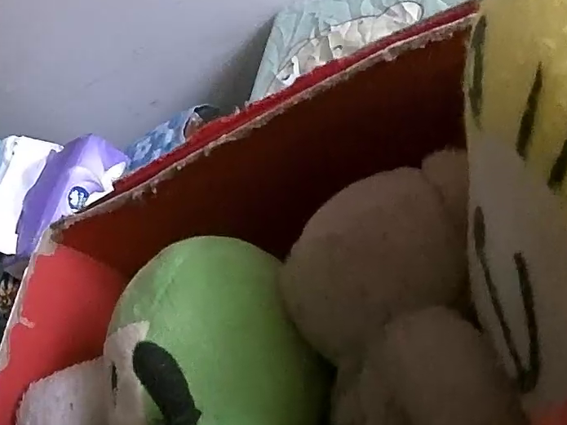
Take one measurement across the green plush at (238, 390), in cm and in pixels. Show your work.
Actual span ~ 6.5 cm
Endpoints: (109, 421), (323, 370)
Span in the image = sqrt((323 - 109)**2 + (421 - 370)**2) = 220 px
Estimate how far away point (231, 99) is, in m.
0.681
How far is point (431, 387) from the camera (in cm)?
13.3
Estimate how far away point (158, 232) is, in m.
0.266
